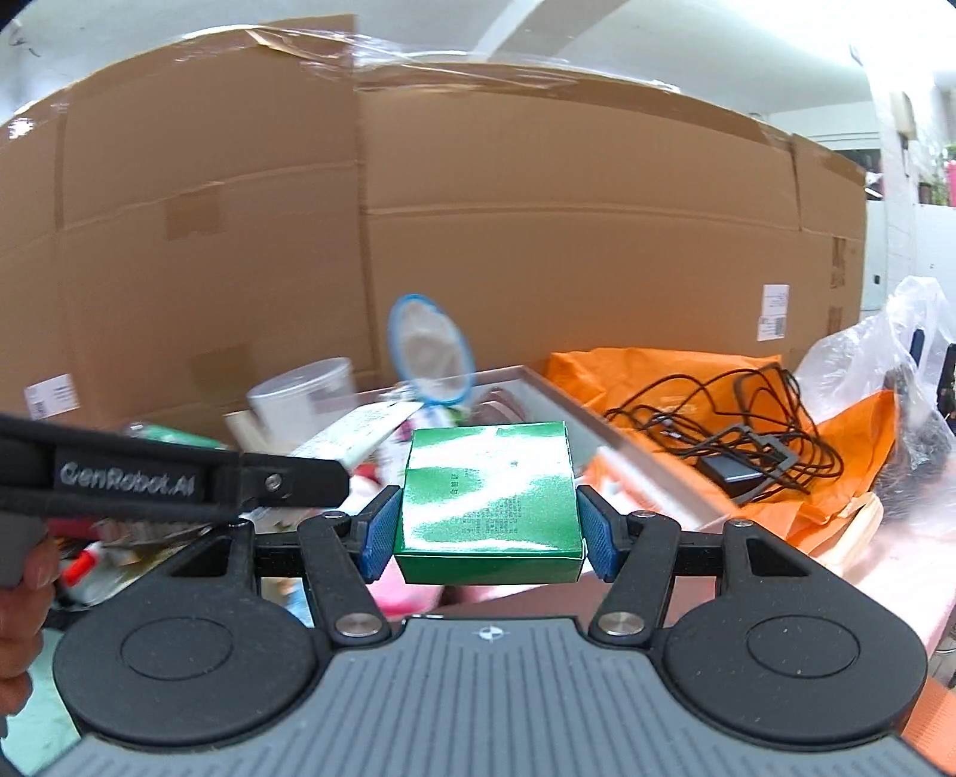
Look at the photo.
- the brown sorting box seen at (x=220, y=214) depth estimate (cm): 34
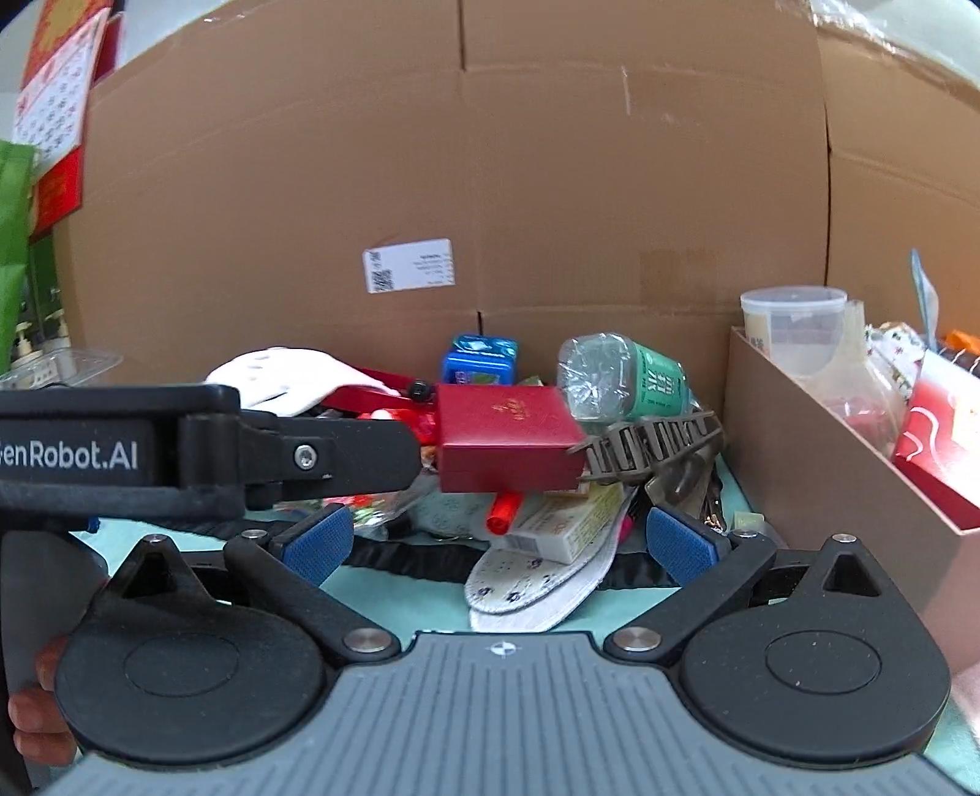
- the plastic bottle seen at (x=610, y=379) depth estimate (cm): 28
